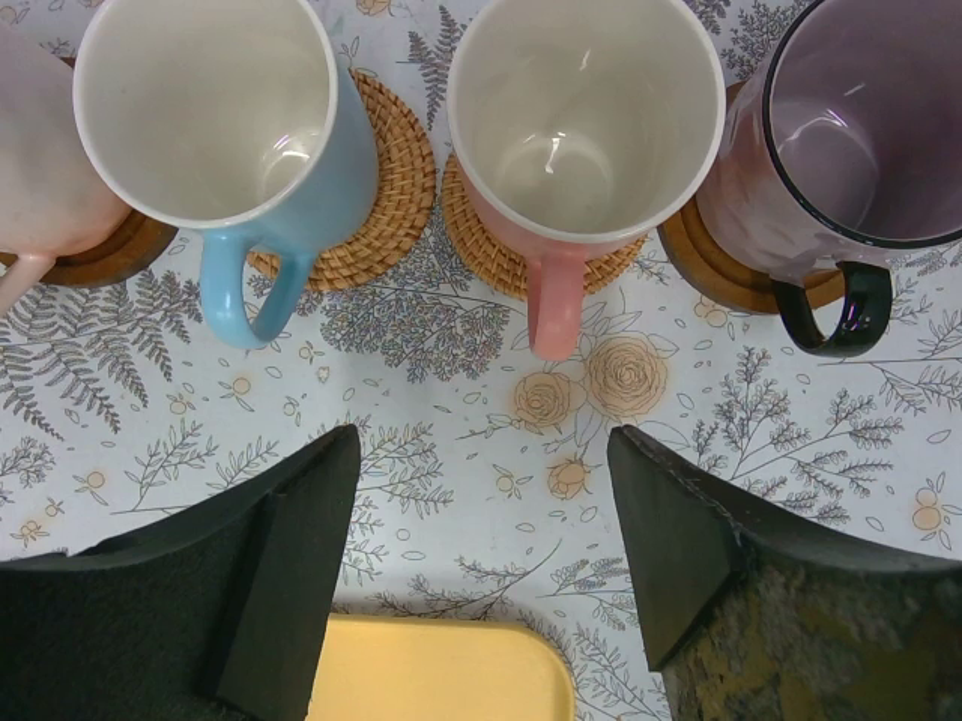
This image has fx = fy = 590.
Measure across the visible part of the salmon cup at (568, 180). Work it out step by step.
Real size ~ 7.0 cm
Edge pixels: (462, 180), (701, 180)
Size in pixels = 701 - 462 = 239 px
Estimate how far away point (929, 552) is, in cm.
27.5
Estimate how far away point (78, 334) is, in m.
0.289
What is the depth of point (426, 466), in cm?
28.3
